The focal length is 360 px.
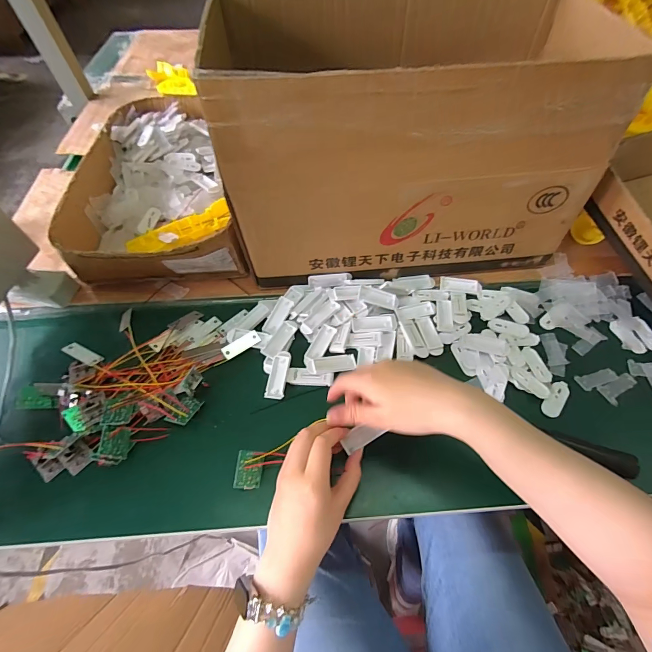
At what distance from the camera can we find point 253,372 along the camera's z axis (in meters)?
0.431

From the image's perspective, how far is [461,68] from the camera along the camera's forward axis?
0.956 ft

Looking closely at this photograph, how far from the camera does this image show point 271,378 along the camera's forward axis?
1.379 feet

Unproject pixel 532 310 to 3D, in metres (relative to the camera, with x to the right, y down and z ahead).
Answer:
(0.277, -0.021, 0.457)

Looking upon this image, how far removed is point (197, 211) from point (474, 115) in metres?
0.404

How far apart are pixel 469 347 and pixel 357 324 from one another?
0.464 ft

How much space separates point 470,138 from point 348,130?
11.8cm

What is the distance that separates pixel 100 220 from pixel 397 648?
720mm

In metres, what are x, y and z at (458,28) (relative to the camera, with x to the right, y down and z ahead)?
(0.162, -0.358, 0.439)

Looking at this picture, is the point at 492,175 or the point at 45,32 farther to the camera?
the point at 45,32

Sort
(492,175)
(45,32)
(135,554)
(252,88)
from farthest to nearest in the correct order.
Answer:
(135,554), (45,32), (492,175), (252,88)

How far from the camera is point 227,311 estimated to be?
492 mm

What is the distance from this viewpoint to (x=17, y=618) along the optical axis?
25.83 inches

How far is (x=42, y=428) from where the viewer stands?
421 mm

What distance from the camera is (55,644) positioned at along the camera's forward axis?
0.569 metres

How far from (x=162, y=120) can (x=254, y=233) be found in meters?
0.363

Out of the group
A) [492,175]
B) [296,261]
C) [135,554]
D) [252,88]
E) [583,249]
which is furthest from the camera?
[135,554]

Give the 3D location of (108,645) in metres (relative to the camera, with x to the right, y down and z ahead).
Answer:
(-0.331, 0.490, 0.549)

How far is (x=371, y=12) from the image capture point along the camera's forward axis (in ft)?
1.384

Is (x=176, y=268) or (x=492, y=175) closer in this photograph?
(x=492, y=175)

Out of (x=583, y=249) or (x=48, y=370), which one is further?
(x=583, y=249)

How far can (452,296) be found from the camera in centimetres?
47.8

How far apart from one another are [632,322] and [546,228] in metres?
0.169
